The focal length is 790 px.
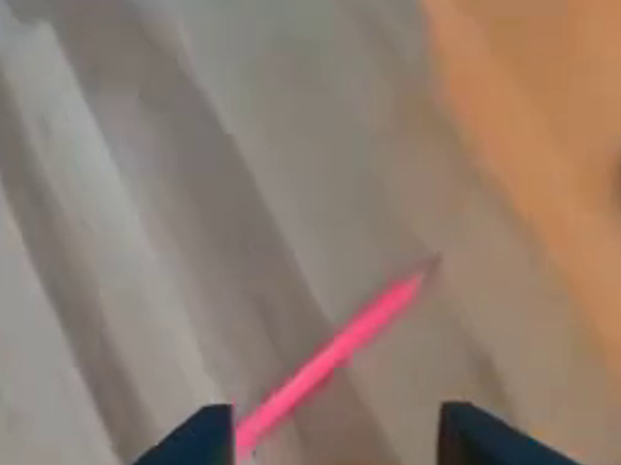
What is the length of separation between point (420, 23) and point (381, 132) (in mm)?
47

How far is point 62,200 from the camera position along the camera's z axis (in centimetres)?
30.1

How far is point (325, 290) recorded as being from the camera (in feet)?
0.927

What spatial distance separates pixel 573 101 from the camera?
295 millimetres

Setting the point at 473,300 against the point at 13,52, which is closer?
the point at 473,300

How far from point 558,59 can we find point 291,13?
102 millimetres

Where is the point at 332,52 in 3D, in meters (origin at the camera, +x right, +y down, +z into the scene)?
(0.008, -0.068, 0.309)

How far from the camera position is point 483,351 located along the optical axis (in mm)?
272

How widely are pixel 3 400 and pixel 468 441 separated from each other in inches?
9.15

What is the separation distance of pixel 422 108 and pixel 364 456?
12.9 cm

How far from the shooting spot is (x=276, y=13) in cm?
31.6

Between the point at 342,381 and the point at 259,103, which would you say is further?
the point at 259,103

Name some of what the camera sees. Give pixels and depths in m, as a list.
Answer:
- pink pencil (327,359): 0.272 m

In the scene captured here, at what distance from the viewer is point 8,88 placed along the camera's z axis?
0.317m

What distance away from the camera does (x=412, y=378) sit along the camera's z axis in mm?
271

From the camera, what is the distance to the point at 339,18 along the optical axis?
31.3 centimetres

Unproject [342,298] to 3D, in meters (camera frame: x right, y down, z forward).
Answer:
(0.011, 0.024, 0.281)
